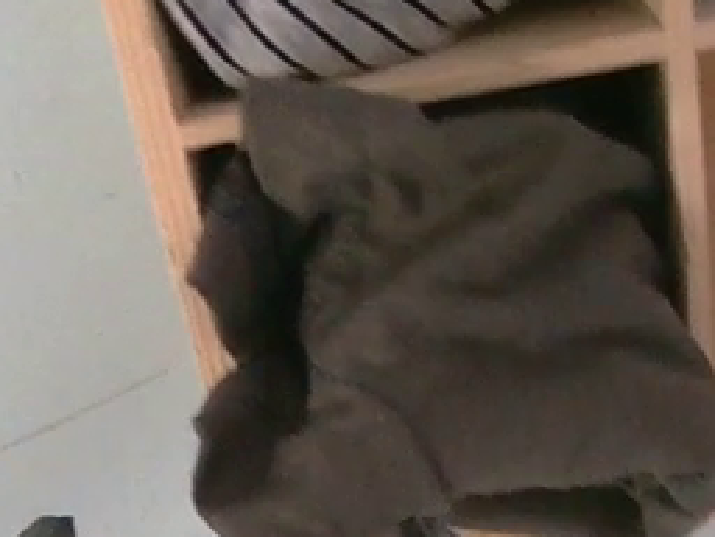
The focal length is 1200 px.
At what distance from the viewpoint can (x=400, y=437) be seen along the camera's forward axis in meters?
0.173

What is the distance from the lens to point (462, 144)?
0.178 metres

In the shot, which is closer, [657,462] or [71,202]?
[657,462]

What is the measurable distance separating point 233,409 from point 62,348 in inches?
3.22

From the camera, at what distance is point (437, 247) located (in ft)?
0.595

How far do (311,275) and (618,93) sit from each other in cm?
5.5

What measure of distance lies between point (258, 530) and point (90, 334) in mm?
95

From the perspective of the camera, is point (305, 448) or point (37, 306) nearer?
point (305, 448)

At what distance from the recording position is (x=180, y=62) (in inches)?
7.38

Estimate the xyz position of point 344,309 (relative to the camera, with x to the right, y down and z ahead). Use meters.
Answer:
(-0.002, 0.007, 0.186)

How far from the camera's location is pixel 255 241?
0.618 feet

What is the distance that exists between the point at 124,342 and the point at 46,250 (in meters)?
0.025

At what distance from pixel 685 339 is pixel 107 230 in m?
0.118

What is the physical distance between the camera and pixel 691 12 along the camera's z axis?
0.177m

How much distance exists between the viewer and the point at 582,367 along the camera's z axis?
17.8cm

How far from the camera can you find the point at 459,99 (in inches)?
7.31

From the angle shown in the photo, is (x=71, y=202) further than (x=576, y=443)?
Yes

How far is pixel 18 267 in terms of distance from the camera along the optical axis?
0.249m

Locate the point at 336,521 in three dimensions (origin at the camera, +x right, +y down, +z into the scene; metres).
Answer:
(-0.003, 0.037, 0.171)

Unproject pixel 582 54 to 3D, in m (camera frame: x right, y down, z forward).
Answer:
(0.031, -0.030, 0.179)

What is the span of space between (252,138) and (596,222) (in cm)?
5.3
